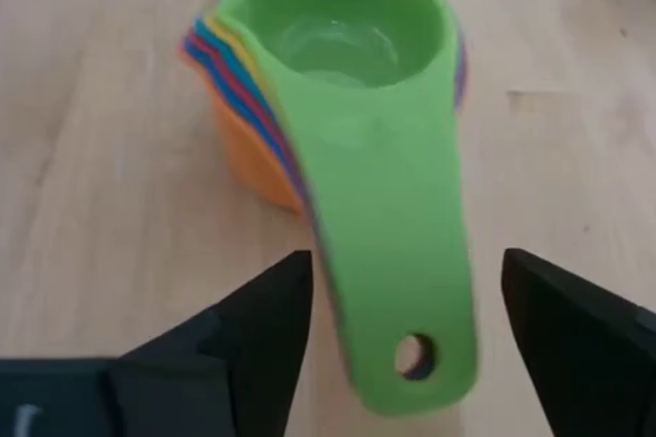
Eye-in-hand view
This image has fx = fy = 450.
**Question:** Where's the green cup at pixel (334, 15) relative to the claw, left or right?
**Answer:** Left, judging by the image.

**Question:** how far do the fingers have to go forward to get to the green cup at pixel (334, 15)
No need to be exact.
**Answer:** About 0.05 m, forward only.

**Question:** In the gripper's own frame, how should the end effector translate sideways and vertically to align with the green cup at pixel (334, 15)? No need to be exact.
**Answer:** Shift 0.02 m left and 0.06 m up.

